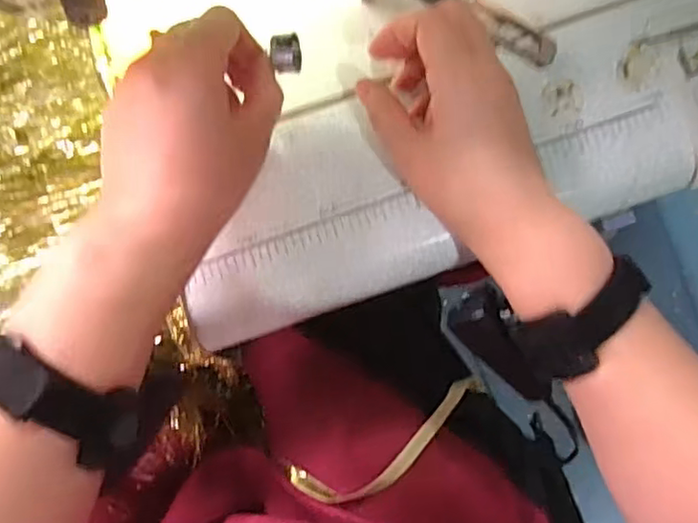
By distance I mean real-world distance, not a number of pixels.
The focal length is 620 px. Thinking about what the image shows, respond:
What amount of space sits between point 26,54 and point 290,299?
0.22m

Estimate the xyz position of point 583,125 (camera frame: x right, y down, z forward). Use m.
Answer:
(0.138, -0.080, 0.359)

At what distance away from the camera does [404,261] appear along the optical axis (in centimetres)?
36.8

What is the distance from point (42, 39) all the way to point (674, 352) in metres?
0.40

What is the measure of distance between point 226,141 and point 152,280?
74 mm

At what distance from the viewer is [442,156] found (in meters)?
0.31

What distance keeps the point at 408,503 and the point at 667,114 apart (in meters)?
0.31

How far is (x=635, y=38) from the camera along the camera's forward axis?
14.16 inches

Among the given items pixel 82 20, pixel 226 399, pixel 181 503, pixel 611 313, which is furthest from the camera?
pixel 226 399

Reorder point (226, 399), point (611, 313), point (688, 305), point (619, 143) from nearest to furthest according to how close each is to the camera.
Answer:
point (611, 313) → point (619, 143) → point (226, 399) → point (688, 305)

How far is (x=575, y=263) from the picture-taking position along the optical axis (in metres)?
0.30

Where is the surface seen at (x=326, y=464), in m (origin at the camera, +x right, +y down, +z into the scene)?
(-0.016, 0.146, 0.451)

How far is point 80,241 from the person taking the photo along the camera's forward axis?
0.28 metres

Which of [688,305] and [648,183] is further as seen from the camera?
[688,305]

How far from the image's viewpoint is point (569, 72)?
14.32 inches

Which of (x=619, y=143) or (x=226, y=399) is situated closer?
(x=619, y=143)

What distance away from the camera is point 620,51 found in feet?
1.18

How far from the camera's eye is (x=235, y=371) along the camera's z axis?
0.54 meters

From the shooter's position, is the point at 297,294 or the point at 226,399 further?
the point at 226,399

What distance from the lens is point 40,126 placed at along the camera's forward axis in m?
0.38

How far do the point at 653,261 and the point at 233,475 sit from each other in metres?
0.80

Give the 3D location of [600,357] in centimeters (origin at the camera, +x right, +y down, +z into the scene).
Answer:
(12.5, 4.8, 30.4)
